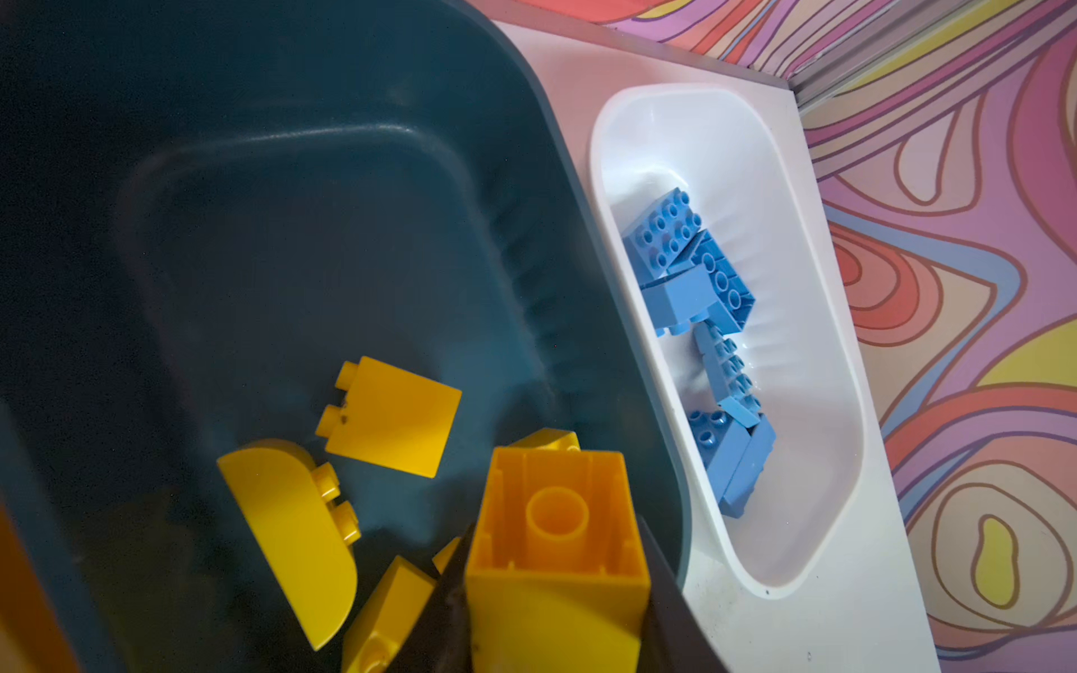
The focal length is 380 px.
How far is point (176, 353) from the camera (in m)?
0.131
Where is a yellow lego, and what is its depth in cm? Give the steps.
Position in the image: (390, 424)
Edges: (342, 402), (447, 438)
Apparent span = √((447 − 342)² + (438 − 402)²) = 111 px
Physical span ≈ 3.9 cm
Depth = focal length × physical span / apparent span = 380 × 3.9 / 111 = 13.4 cm
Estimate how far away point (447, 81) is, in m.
0.161
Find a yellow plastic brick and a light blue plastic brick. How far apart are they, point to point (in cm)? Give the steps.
Yellow plastic brick: at (304, 529), depth ≈ 12.0 cm
Light blue plastic brick: at (679, 298), depth ≈ 17.5 cm
Offset in the image plane ≈ 15.8 cm
Depth offset = 17.5 − 12.0 = 5.5 cm
Straight-line distance = √(offset in the image plane² + depth offset²) = √(15.8² + 5.5²) = 16.7 cm
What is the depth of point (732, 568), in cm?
16.8
